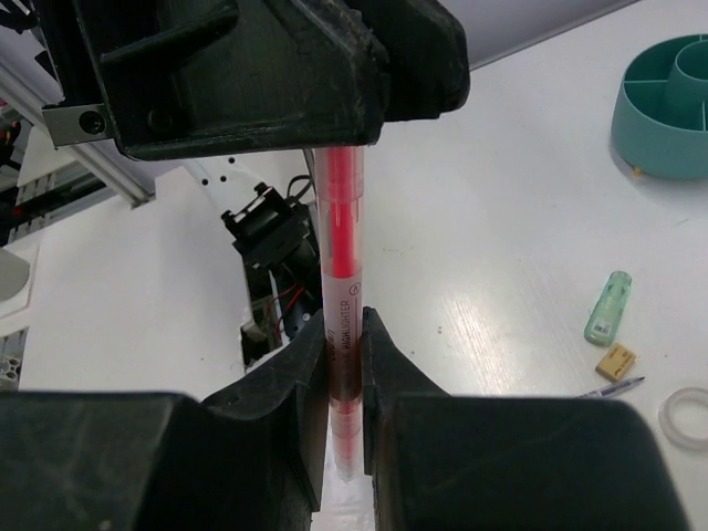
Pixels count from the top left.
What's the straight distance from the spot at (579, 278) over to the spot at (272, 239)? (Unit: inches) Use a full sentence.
The distance of the spot at (579, 278) from the spot at (272, 239) is about 13.4 inches.
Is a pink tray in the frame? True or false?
false
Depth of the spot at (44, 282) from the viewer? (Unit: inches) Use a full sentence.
The distance from the camera to the spot at (44, 282) is 28.4 inches.
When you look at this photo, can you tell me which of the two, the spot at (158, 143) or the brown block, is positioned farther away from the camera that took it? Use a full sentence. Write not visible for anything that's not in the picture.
Comparing the spot at (158, 143) with the brown block, the object at greater depth is the brown block.
